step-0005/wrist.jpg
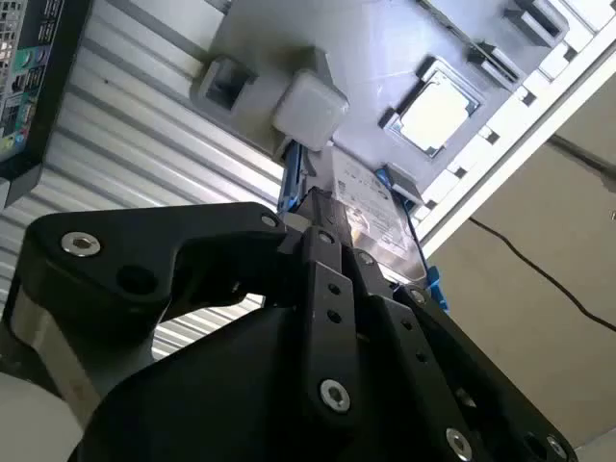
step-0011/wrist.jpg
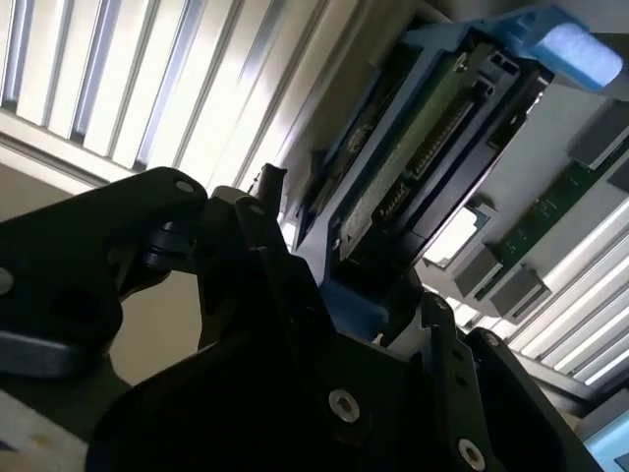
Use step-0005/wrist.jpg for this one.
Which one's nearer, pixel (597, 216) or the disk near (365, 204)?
the disk near (365, 204)
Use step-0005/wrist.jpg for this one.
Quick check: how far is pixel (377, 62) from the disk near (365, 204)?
11.4cm
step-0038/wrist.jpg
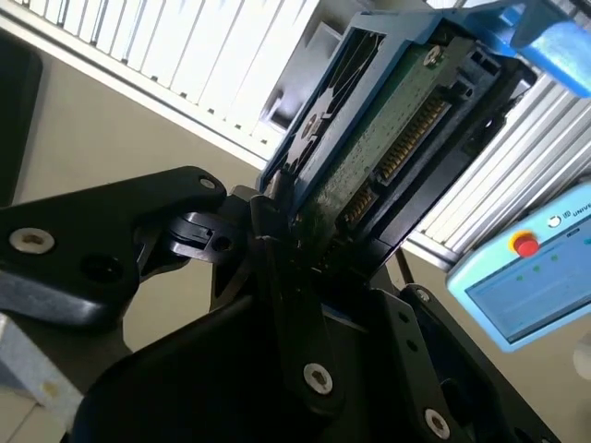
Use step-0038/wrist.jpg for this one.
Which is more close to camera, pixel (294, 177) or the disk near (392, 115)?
the disk near (392, 115)
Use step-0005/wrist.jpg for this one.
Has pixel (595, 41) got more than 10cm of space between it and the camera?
yes
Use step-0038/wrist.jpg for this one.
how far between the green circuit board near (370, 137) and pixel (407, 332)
5.7cm
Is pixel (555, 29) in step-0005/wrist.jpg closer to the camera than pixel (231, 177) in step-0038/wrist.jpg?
yes
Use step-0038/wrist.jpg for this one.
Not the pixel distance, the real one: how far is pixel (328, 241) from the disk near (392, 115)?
4.1cm
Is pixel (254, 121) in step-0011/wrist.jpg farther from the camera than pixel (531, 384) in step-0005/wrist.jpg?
no
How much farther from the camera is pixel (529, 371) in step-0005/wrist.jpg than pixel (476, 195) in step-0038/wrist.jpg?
125.9cm
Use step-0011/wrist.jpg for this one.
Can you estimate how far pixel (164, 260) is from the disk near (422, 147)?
7.0cm
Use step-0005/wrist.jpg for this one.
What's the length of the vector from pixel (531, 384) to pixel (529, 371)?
11.5cm
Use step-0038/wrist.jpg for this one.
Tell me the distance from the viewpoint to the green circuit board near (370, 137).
11.2cm
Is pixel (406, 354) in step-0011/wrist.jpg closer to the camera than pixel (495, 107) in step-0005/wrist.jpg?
yes
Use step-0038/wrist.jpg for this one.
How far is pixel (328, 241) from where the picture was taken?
11.1cm
